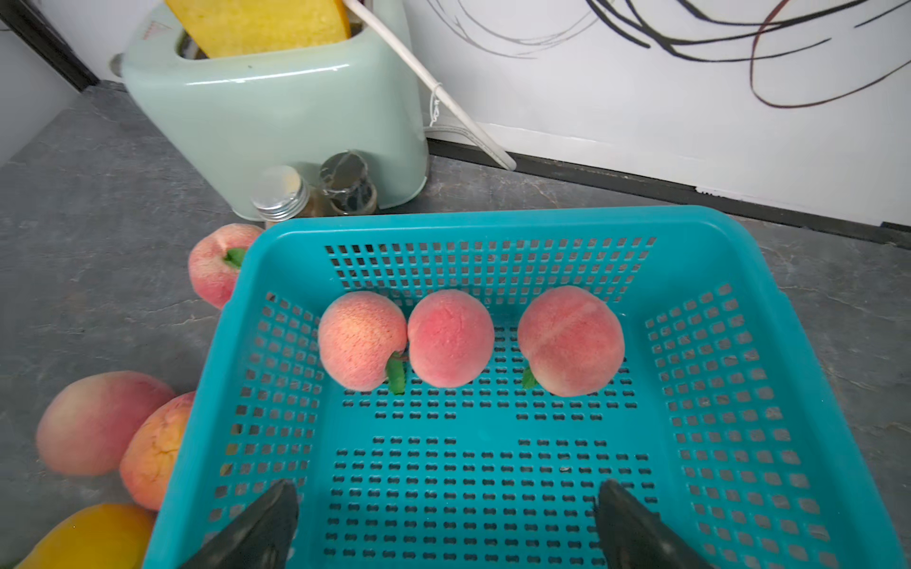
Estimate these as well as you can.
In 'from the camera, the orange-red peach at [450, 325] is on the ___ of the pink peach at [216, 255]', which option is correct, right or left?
right

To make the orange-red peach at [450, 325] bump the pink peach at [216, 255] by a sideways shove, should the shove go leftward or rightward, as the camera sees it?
leftward

